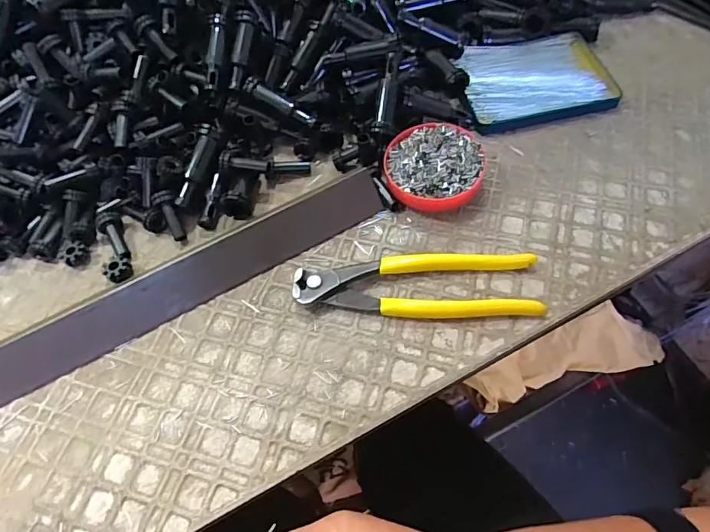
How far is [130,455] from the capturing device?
0.296 meters

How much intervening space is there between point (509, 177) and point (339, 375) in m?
0.210

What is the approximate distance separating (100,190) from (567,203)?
375mm

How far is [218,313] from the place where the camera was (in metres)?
0.340

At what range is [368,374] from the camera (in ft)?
1.001

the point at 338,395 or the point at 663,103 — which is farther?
the point at 663,103

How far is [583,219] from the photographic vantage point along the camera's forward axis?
0.351 meters

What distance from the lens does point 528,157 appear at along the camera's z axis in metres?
0.389

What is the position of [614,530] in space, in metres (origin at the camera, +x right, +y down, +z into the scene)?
(0.132, 0.135, 0.235)

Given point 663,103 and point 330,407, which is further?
point 663,103

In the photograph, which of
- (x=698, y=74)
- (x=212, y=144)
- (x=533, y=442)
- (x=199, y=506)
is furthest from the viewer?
(x=533, y=442)

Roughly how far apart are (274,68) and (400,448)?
0.408 m

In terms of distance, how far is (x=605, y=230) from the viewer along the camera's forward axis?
345 mm

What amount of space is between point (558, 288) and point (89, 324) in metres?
0.322

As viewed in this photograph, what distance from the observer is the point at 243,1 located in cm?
42.5

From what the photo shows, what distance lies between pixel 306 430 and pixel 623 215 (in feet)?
0.914

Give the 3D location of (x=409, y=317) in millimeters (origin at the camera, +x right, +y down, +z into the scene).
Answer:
(37, 35, 323)

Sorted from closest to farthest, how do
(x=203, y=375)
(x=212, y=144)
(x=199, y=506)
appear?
(x=199, y=506) → (x=203, y=375) → (x=212, y=144)

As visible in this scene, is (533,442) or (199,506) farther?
(533,442)

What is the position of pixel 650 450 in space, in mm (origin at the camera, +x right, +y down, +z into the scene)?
(619, 386, 963)

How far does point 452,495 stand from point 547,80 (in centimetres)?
42.0

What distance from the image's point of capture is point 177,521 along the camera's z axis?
27.4 centimetres

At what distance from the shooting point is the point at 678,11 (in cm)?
47.4
